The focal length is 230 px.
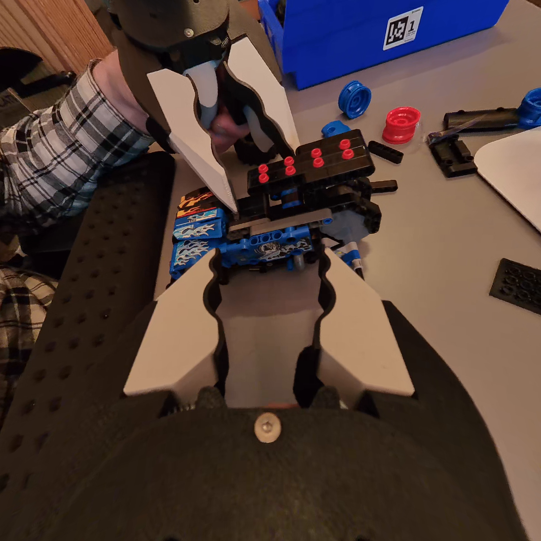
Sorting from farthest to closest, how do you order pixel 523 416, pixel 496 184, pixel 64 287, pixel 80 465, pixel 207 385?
pixel 64 287, pixel 496 184, pixel 523 416, pixel 207 385, pixel 80 465

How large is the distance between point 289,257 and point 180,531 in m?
0.149

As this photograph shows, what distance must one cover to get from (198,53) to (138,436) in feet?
0.715

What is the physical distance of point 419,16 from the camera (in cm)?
27.3

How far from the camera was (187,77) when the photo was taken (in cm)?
15.0

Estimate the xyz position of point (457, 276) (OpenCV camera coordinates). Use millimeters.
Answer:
(139, 5, 169)

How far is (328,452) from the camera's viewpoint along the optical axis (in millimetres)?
46

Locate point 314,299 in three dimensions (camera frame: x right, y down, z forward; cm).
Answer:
(3.6, 2.4, 18.3)

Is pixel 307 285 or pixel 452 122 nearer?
pixel 307 285

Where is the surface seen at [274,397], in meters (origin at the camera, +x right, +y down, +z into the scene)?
(0.003, 0.088, 0.158)

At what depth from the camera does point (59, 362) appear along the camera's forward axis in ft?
0.593

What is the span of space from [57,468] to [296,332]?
0.470 feet

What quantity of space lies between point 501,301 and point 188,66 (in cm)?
27.4

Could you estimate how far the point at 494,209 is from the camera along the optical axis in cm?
18.6

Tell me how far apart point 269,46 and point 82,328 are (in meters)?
0.263

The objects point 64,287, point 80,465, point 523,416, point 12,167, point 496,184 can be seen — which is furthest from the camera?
point 12,167

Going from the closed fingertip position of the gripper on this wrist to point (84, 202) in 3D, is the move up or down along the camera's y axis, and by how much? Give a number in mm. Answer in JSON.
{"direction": "up", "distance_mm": 78}

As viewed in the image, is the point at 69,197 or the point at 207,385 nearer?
the point at 207,385

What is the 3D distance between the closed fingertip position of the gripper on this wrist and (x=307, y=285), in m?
0.056

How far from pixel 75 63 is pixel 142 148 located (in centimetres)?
36.1

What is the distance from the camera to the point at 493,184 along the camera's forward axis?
19.3cm

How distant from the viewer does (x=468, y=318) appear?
155 millimetres

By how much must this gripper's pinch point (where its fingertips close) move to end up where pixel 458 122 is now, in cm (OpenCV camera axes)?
(18.7, -13.2, 7.3)

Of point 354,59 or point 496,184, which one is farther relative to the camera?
point 354,59

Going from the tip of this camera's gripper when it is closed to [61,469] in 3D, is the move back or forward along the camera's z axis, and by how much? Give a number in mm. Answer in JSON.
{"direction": "back", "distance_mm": 106}

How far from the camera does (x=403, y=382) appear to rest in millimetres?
63

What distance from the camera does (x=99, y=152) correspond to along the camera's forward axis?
0.258 metres
